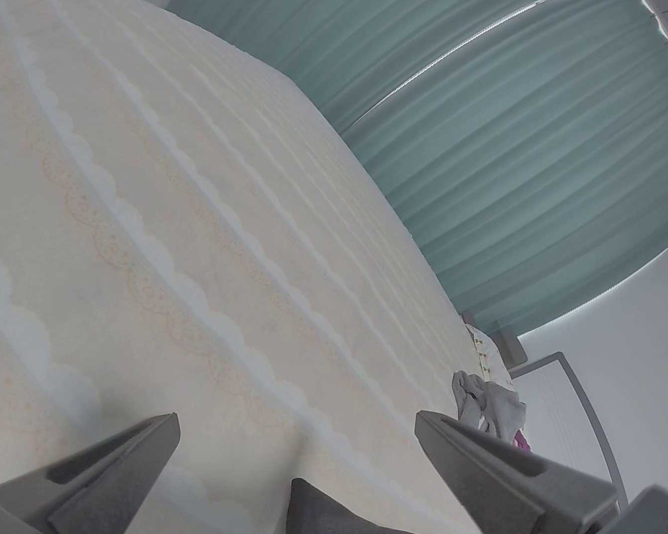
pixel (202,343) distance to camera	12 cm.
distance from camera to pixel (232,136)	26 cm.
dist pixel (202,343) to pixel (112,140)	15 cm.
pixel (159,384) compared to pixel (112,140), nearer	Pixel (159,384).
Euclidean pixel (232,136)–pixel (337,260)	19 cm.
pixel (364,181) distance from viewpoint	87 cm.
pixel (159,384) distance from pixel (364,181)	88 cm.
